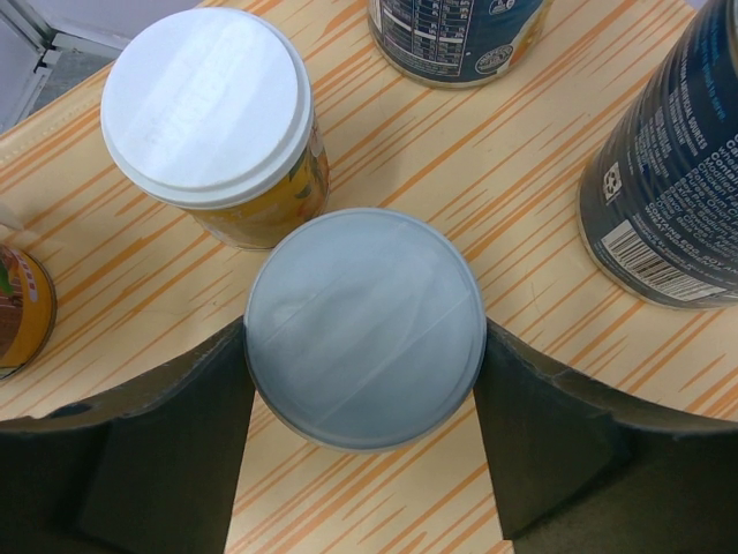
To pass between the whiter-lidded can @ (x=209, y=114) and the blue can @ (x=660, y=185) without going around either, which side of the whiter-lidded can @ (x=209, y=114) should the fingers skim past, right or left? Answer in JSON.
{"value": "right"}

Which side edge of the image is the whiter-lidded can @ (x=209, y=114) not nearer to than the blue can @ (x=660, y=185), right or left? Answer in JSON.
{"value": "right"}

